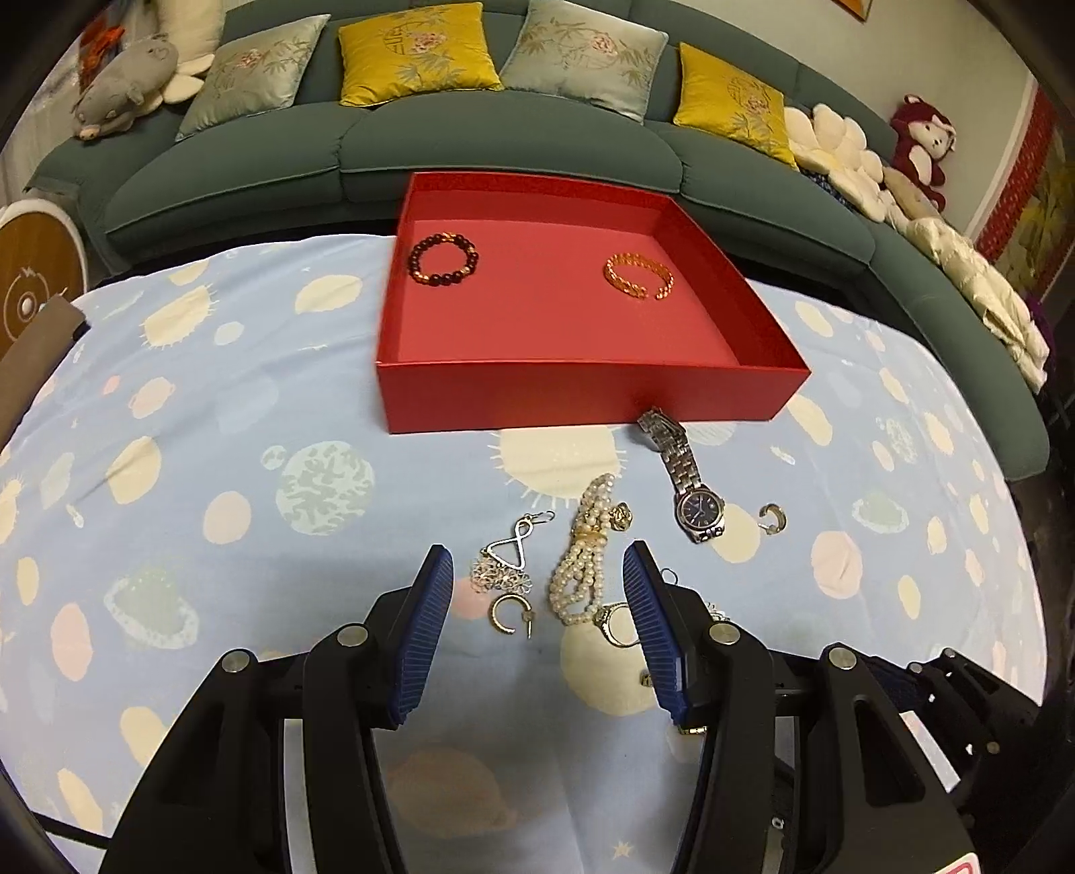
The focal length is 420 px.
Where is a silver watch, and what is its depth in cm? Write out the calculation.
Position in the image: (699, 508)
Opposite edges: (649, 410), (713, 537)
Span in the image = sqrt((713 - 649)^2 + (537 - 410)^2) = 142 px
Physical span: about 7.2 cm
Distance from the camera = focal length * physical span / span in the image = 420 * 7.2 / 142 = 21.3 cm
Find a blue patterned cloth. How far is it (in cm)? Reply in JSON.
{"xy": [207, 487], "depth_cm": 16.3}
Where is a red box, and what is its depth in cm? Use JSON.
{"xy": [531, 341], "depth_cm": 25.1}
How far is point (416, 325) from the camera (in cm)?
24.2
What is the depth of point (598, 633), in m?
0.16
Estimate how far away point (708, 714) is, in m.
0.06
